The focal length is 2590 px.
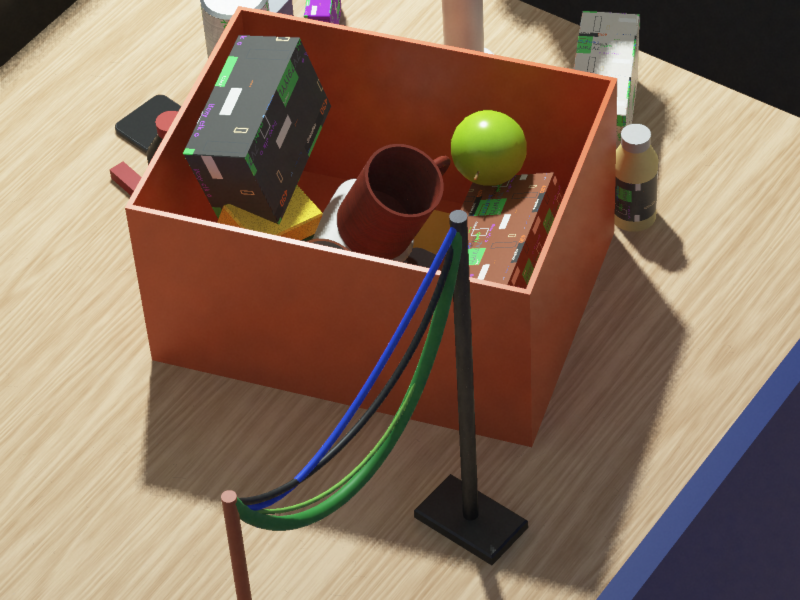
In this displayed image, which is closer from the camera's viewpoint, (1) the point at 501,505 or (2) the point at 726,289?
(1) the point at 501,505

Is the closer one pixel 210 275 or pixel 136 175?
pixel 210 275

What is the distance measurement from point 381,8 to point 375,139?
0.30 metres

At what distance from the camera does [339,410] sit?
8.397 ft

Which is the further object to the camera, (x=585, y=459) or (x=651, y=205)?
(x=651, y=205)

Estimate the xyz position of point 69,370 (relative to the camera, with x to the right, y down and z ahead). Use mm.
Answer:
(-333, 71, 2611)

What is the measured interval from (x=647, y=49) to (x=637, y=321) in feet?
2.21

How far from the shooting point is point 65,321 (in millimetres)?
2656

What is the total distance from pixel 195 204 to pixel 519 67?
1.172 feet

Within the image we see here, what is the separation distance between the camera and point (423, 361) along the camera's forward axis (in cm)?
221.9

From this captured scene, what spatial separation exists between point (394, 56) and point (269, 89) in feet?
0.59

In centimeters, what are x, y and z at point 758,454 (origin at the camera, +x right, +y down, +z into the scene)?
(25.6, 11.0, 184.9)

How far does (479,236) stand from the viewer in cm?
251.5

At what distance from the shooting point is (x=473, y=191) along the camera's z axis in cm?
257.1

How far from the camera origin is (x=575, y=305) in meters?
2.58

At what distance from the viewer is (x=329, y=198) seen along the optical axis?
9.037 ft

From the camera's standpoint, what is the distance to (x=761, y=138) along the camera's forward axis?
2.79 metres
